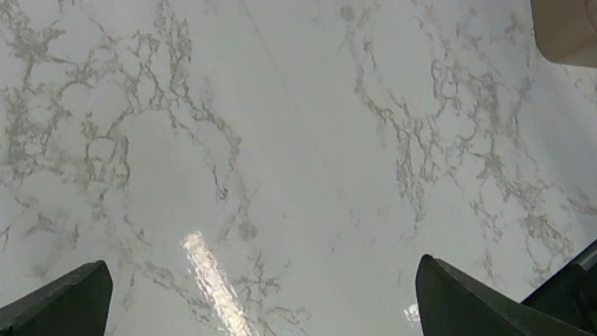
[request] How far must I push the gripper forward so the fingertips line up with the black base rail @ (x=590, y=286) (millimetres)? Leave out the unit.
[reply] 169
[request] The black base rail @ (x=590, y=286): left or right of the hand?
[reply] right
